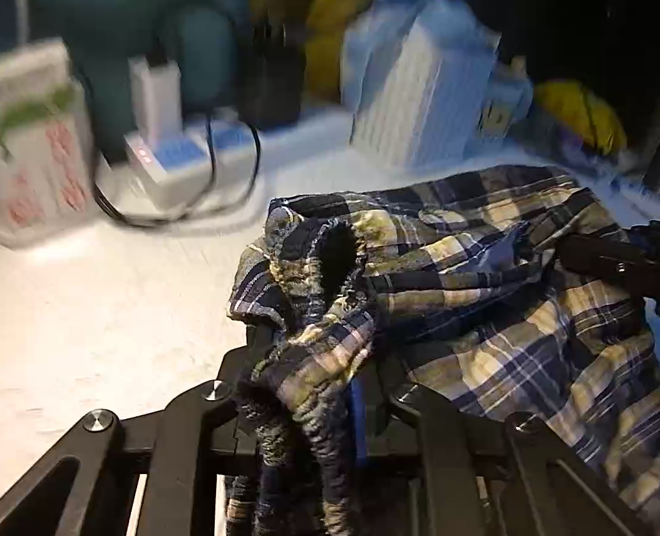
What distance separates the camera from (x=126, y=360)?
0.175m

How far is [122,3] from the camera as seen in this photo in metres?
0.174

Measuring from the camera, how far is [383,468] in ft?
0.229

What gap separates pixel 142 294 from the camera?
20.2 centimetres

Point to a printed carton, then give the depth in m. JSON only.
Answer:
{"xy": [34, 139], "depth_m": 0.166}

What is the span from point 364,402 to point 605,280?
13.9 centimetres

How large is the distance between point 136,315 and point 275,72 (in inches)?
7.66

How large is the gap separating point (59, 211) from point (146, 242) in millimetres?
67

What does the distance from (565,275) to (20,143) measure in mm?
293

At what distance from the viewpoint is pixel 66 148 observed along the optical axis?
0.185 metres

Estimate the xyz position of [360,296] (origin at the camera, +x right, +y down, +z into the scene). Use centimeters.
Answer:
(0.8, 0.7, 9.6)

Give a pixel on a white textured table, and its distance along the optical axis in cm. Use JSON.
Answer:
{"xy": [78, 327], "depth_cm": 17.8}

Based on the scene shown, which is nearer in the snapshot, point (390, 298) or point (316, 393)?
point (316, 393)

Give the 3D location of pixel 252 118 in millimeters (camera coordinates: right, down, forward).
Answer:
(-60, -115, 279)

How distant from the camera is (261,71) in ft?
0.821

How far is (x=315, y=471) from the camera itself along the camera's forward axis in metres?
0.080

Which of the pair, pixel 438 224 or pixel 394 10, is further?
pixel 394 10

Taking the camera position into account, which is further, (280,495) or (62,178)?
(62,178)

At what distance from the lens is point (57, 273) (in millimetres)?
194
